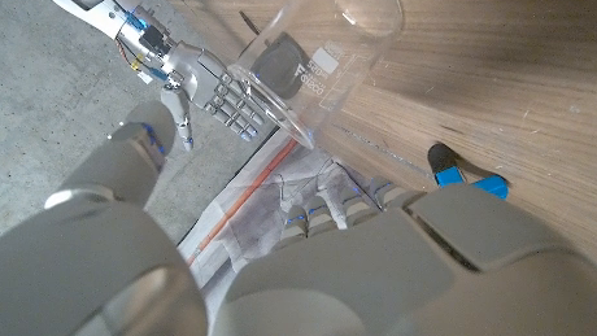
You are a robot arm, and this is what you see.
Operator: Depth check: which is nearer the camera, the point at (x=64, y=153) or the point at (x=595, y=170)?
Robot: point at (x=595, y=170)
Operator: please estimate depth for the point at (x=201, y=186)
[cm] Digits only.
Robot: 113.7
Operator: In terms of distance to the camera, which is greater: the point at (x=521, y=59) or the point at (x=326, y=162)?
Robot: point at (x=326, y=162)
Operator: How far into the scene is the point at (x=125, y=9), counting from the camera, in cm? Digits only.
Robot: 43.0
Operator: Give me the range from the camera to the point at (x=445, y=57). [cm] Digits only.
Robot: 18.0
